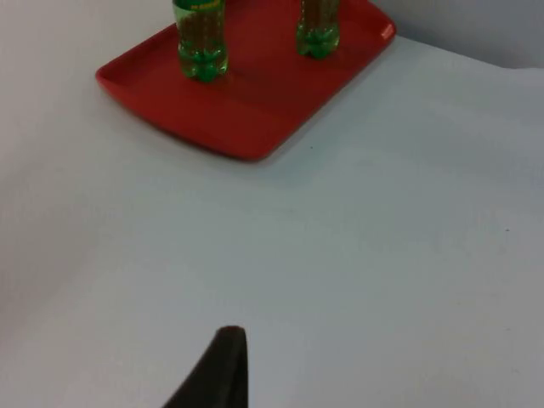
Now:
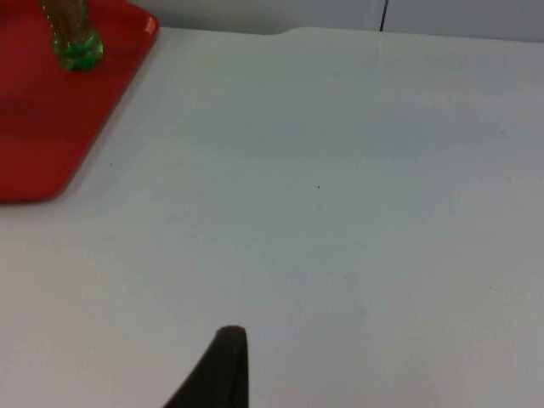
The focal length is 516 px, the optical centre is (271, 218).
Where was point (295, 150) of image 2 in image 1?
[495, 188]
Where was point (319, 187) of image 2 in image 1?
[509, 232]
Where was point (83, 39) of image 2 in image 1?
[325, 30]
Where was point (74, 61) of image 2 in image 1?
[309, 47]
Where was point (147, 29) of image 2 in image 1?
[383, 34]
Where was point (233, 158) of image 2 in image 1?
[427, 176]
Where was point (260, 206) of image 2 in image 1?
[441, 230]
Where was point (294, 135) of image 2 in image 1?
[499, 173]
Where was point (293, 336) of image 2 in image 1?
[435, 366]
